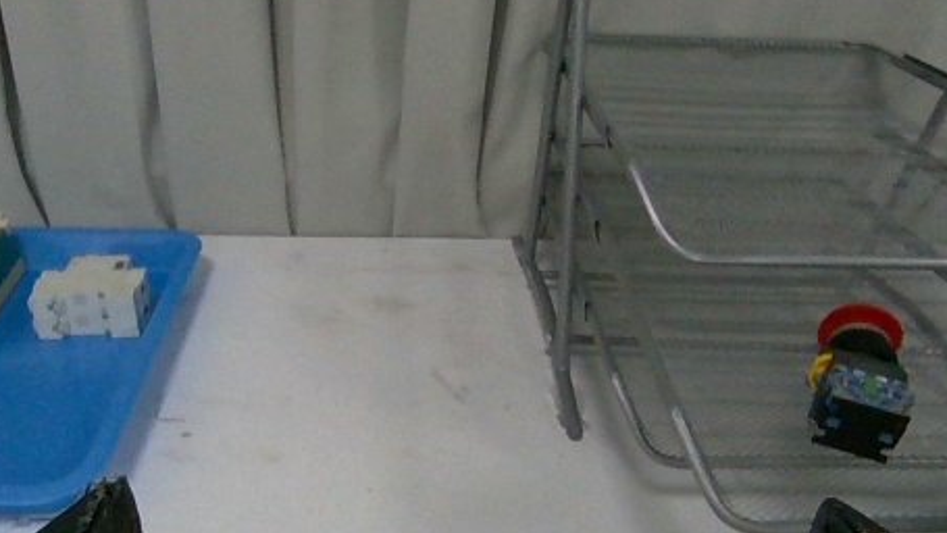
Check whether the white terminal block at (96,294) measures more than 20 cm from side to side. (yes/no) no
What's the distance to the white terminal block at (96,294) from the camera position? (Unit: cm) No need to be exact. 61 cm
